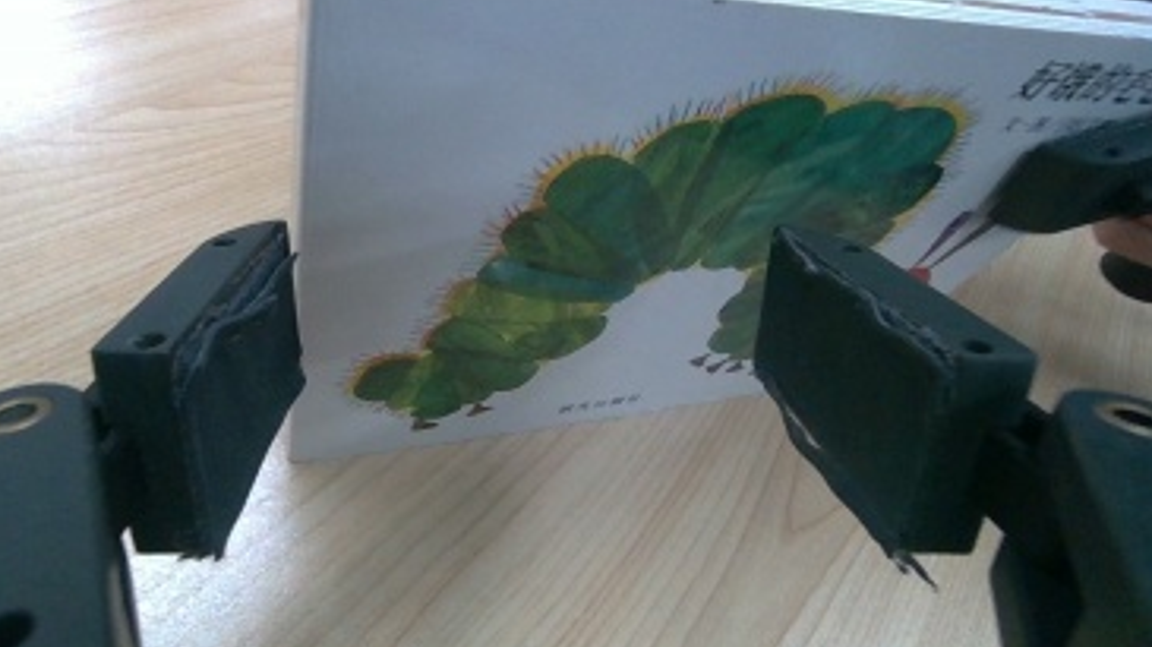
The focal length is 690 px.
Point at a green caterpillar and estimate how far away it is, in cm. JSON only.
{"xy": [812, 159], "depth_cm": 12.6}
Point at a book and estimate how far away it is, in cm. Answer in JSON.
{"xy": [604, 96], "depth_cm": 9.1}
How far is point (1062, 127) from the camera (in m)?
0.14
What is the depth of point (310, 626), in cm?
14.5
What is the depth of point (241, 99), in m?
0.24
